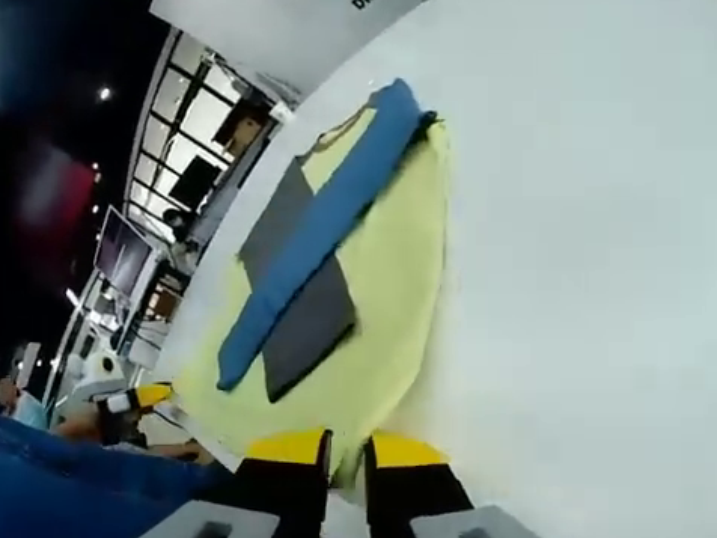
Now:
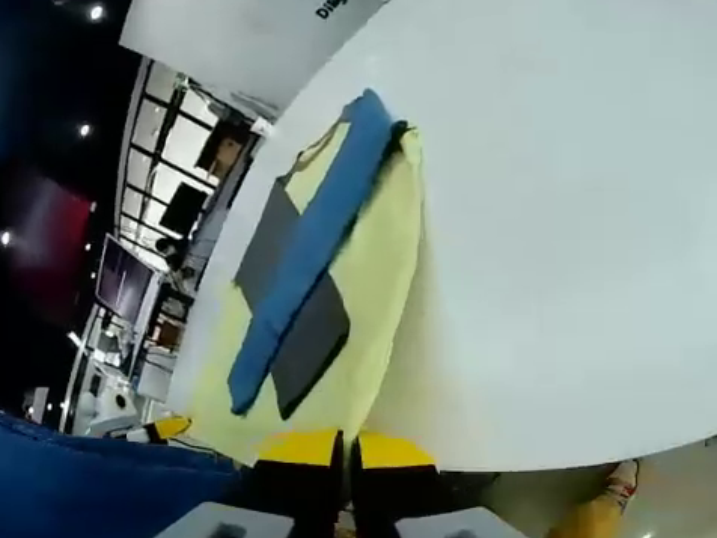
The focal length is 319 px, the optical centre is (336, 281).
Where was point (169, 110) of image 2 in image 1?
[193, 82]
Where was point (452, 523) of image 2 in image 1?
on the gripper
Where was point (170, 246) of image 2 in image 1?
[178, 217]
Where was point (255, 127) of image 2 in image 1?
[274, 111]
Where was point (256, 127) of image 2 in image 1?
[276, 111]
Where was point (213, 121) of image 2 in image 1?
[235, 98]
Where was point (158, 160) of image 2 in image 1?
[177, 130]
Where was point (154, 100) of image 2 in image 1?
[179, 70]
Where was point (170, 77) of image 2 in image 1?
[198, 50]
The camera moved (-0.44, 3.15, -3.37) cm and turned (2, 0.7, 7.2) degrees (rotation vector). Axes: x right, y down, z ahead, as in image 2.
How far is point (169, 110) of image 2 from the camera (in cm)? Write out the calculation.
Match in image 1: (193, 82)
Lens distortion: too large to triangulate
Depth ≈ 334.5 cm
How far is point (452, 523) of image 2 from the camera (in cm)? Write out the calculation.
Match in image 1: it moves with the camera, so can't triangulate
Depth ≈ 5.0 cm
